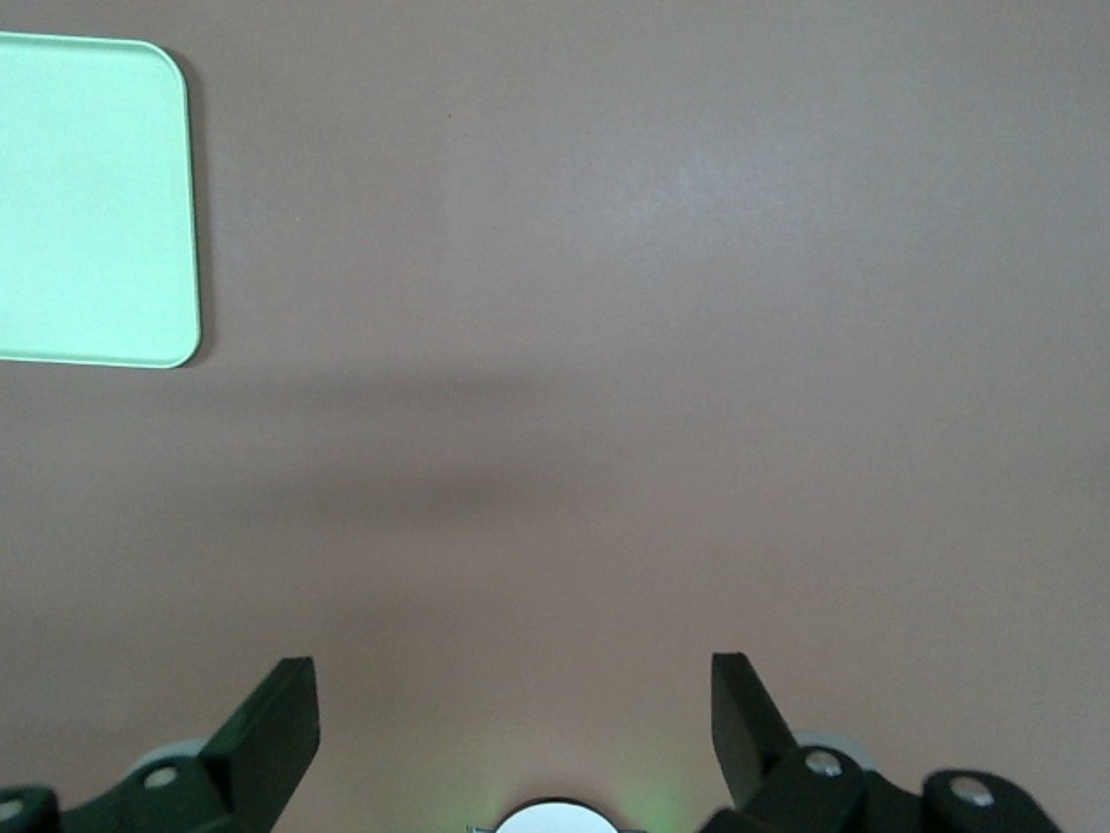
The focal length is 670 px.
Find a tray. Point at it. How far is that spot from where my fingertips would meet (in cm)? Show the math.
Where the fingertips would meet: at (515, 663), depth ≈ 16.4 cm
Tray: at (97, 242), depth ≈ 57.6 cm
Forward = object depth - fingertip depth = 57.6 - 16.4 = 41.2 cm
Right of the fingertips ≈ -38.9 cm
Down from the fingertips ≈ -21.3 cm
Straight-line distance = √(forward² + right² + down²) = √(41.2² + (-38.9)² + (-21.3)²) = 60.5 cm
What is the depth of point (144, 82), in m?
0.544
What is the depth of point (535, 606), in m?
0.645
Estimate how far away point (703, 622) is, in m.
0.644
